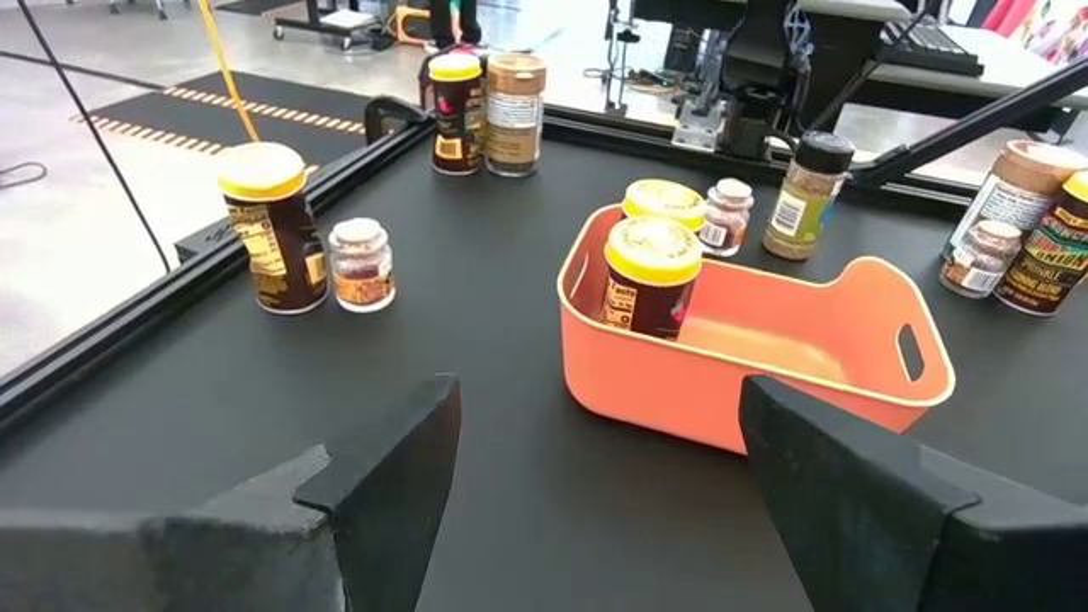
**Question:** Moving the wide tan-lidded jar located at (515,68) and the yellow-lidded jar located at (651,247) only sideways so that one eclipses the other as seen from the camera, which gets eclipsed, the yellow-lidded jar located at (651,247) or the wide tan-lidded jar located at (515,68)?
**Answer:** the wide tan-lidded jar

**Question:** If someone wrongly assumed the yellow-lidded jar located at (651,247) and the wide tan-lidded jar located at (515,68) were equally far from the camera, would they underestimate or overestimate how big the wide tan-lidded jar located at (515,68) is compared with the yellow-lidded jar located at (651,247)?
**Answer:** underestimate

